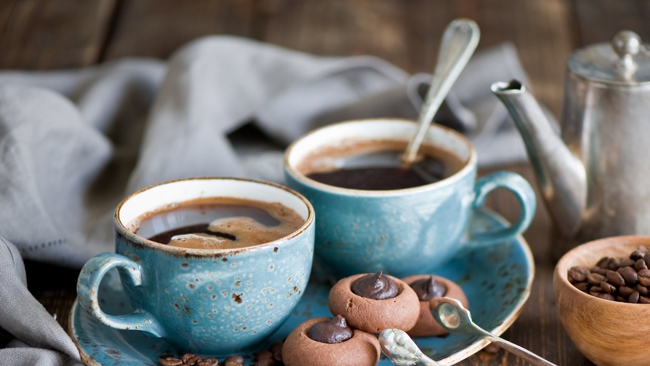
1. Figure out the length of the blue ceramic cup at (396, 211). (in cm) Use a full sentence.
Tip to tip, the blue ceramic cup at (396, 211) measures about 11.8 cm.
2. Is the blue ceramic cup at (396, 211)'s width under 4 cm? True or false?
False
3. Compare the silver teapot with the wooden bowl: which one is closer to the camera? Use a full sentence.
Looking at the silver teapot and the wooden bowl, the camera sits closer to the wooden bowl.
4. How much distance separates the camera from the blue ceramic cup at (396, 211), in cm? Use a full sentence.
The blue ceramic cup at (396, 211) sits 59.3 cm from the camera.
